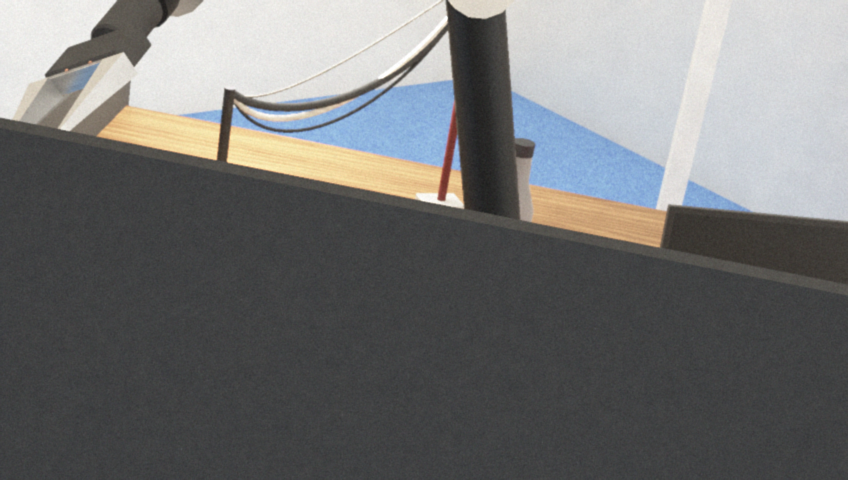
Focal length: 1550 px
The real-world distance between point (x=38, y=95) and point (x=524, y=159) is approximately 0.7 metres.
The real-world distance between point (x=466, y=35) and point (x=450, y=151) is approximately 0.8 metres.
The real-world distance between point (x=486, y=165) and point (x=157, y=40) is approximately 2.7 metres.
